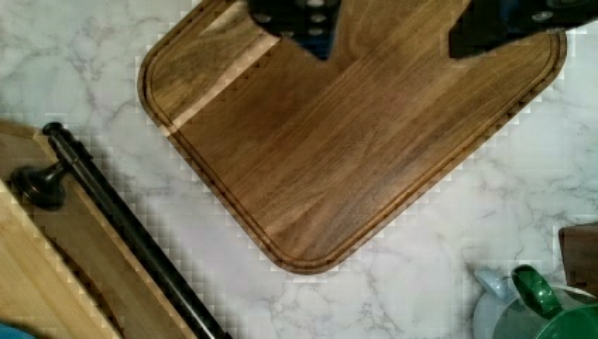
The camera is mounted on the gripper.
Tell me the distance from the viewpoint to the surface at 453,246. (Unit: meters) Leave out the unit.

0.46

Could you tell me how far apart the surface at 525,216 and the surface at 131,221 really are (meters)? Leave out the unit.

0.39

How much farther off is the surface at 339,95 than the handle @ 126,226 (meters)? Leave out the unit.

0.07

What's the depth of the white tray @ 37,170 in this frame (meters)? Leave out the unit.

white tray not found

